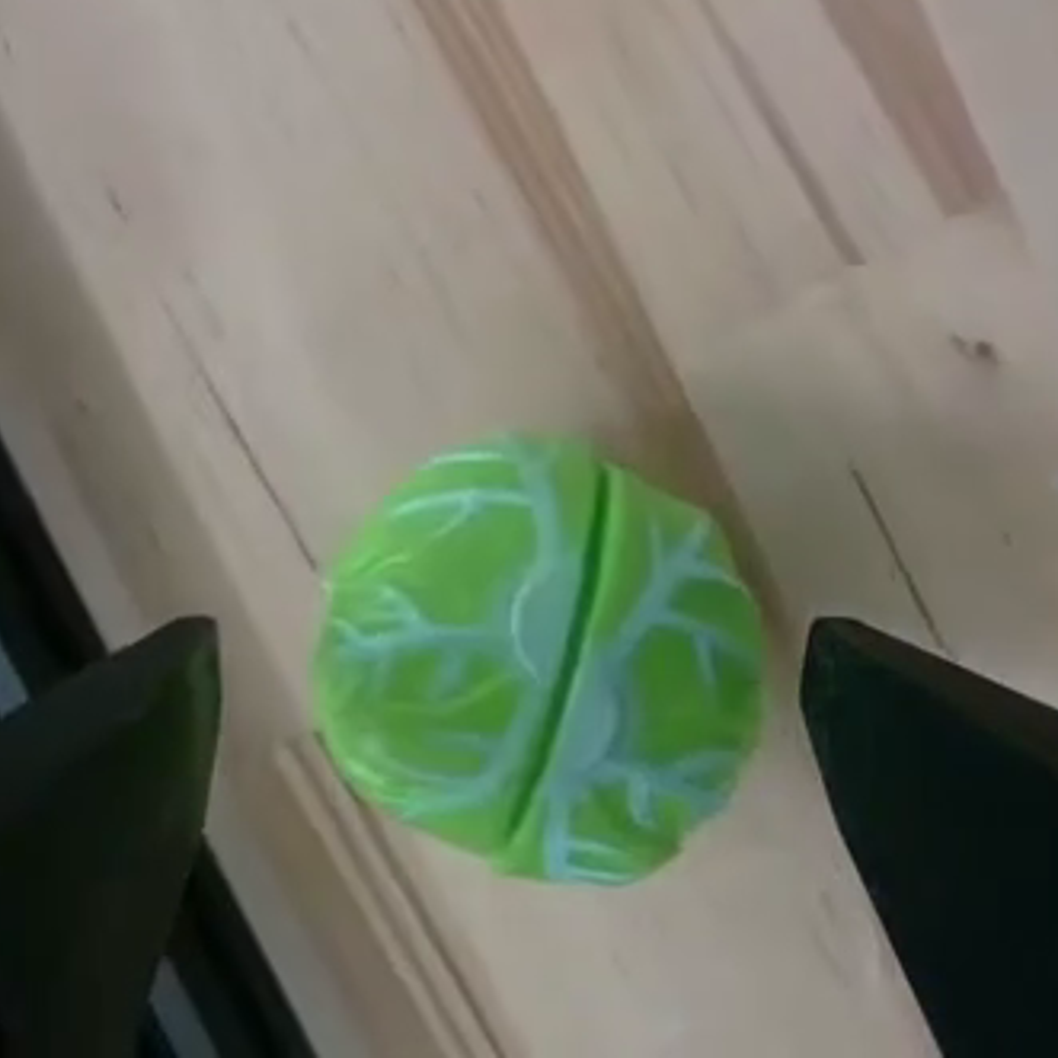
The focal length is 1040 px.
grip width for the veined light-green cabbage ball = 49 mm
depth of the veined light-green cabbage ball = 106 mm
